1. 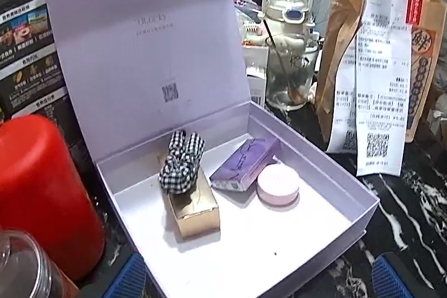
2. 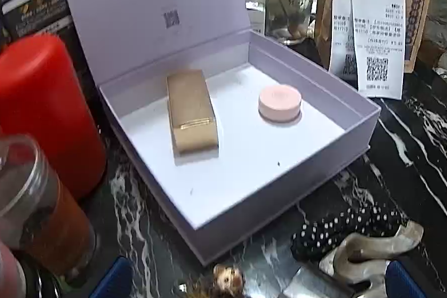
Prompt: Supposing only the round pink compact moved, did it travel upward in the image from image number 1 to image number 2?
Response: yes

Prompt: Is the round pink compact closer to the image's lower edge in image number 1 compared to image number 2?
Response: yes

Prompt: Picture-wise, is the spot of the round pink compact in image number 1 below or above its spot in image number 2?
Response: below

